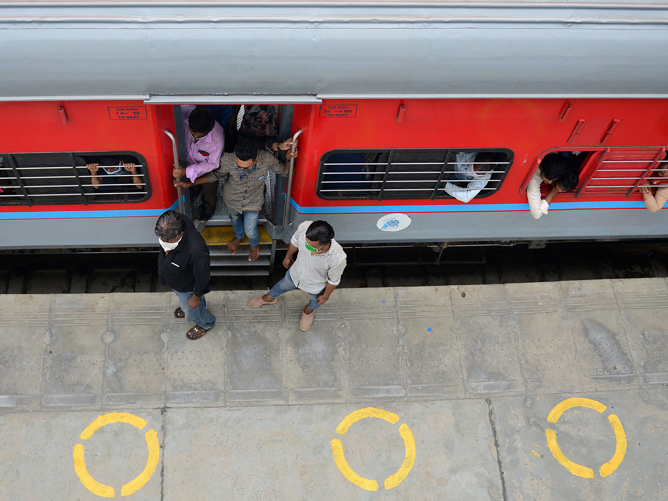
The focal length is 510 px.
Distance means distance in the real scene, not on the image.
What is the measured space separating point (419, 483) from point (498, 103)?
3291mm

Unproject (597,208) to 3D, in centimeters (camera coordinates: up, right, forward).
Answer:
(41, 256, 494)

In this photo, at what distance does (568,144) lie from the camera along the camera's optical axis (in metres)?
4.20

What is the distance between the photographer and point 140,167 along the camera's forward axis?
4.14 m

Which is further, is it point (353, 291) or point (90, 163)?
point (353, 291)

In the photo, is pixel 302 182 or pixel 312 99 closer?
pixel 312 99

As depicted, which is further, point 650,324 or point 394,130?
point 650,324

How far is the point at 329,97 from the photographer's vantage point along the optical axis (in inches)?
140

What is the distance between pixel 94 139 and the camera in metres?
3.84

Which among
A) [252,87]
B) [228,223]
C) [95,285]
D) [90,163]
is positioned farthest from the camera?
[95,285]

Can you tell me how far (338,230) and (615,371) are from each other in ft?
10.4

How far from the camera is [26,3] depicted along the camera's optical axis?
10.5 ft

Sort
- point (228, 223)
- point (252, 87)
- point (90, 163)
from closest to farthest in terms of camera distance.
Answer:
point (252, 87) < point (90, 163) < point (228, 223)

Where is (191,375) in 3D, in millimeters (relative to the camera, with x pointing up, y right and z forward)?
(-1184, -1345, 4847)

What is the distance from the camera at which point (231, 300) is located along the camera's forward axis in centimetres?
522

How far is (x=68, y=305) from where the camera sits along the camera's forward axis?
5056 millimetres

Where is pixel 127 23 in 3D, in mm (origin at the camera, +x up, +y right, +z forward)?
(1430, -1300, 3231)

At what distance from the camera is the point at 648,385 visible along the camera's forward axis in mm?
5109

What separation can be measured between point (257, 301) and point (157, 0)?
9.28 feet

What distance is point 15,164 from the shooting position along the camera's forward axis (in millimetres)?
3986

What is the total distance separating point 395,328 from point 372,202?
4.47ft

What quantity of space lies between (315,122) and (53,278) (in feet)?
14.0

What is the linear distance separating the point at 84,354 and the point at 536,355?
4441 mm
